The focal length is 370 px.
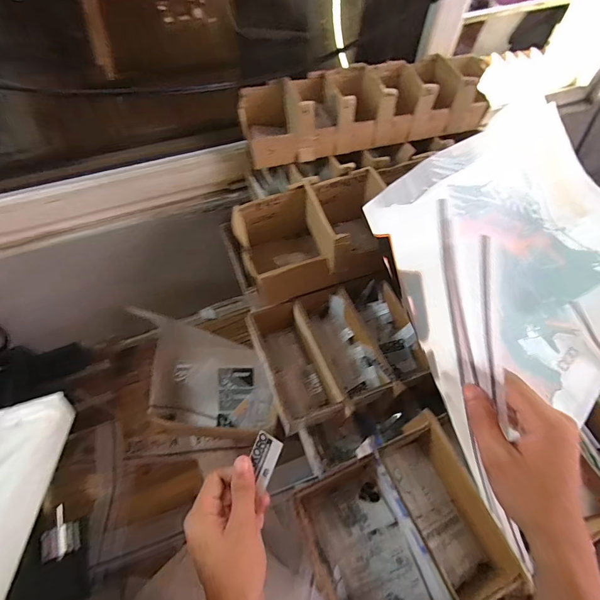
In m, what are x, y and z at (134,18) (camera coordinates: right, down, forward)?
(-0.595, -1.011, 1.333)

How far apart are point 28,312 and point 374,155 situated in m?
0.639

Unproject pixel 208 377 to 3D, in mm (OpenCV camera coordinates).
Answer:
(-163, 138, 659)

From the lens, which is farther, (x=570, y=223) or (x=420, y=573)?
(x=570, y=223)

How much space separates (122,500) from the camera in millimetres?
610

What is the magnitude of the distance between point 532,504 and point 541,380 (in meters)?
0.223

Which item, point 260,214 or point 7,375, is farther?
point 7,375

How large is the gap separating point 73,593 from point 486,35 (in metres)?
2.182

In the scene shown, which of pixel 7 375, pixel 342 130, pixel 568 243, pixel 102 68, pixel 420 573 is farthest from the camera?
pixel 102 68

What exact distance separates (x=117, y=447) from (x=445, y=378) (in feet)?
1.824

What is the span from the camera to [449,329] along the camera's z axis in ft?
1.070

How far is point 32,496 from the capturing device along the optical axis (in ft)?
1.116

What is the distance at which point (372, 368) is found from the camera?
485 millimetres

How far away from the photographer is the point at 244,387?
668 millimetres

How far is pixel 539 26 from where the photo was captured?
140.1cm

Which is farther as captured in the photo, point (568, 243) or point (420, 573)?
point (568, 243)

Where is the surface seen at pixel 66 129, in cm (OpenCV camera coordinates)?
(-49.0, -35.7, 78.0)

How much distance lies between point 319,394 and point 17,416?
0.345m

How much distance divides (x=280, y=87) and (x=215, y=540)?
0.514m

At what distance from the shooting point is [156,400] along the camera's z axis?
0.610 metres

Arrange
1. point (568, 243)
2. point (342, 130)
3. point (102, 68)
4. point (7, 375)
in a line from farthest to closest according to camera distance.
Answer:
1. point (102, 68)
2. point (7, 375)
3. point (568, 243)
4. point (342, 130)

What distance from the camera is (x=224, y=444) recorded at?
0.655 m

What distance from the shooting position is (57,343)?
71.1 cm
